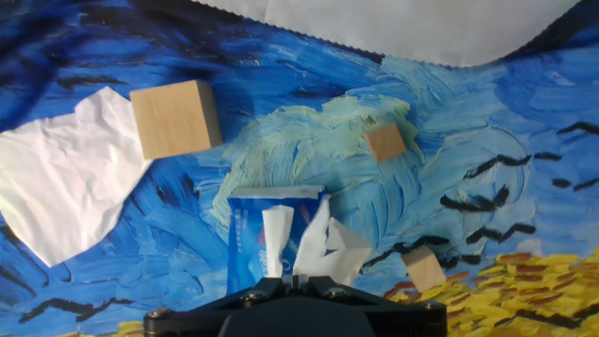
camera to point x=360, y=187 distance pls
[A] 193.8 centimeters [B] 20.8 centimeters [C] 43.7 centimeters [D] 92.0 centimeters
[C]
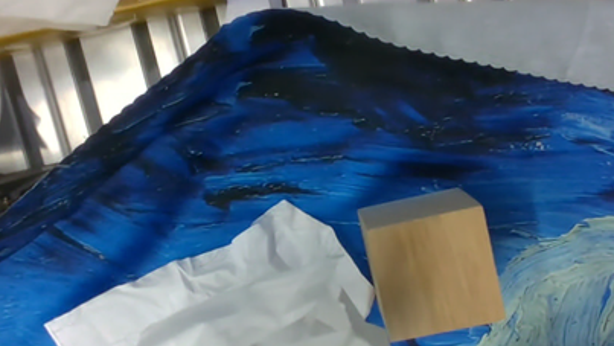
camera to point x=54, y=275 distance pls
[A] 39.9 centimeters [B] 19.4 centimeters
[A]
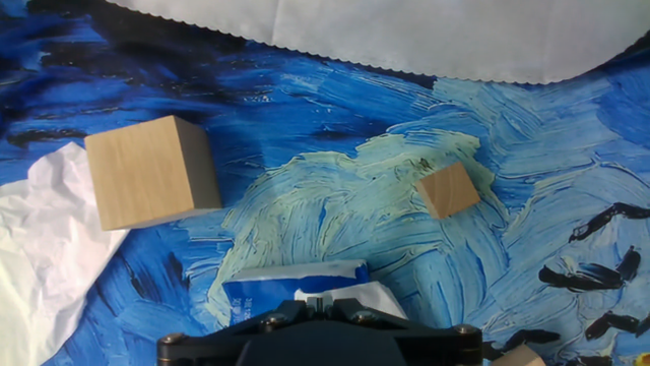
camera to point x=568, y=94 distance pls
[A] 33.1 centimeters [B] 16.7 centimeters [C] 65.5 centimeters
[A]
